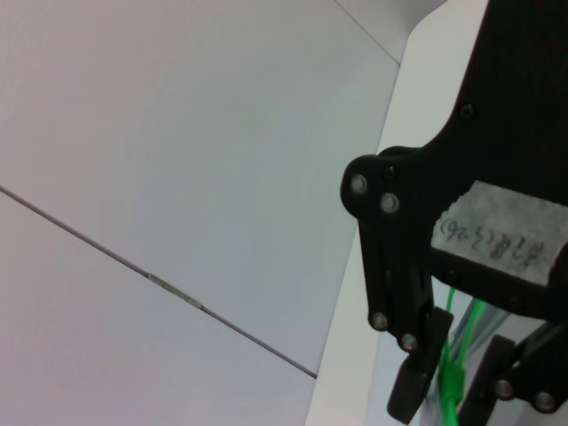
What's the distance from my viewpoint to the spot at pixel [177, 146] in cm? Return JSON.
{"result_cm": 43.4}

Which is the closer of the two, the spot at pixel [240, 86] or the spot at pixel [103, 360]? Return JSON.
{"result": "spot at pixel [103, 360]"}

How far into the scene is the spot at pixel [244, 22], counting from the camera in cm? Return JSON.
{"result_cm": 51.8}

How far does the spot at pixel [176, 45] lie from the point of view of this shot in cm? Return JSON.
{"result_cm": 45.9}

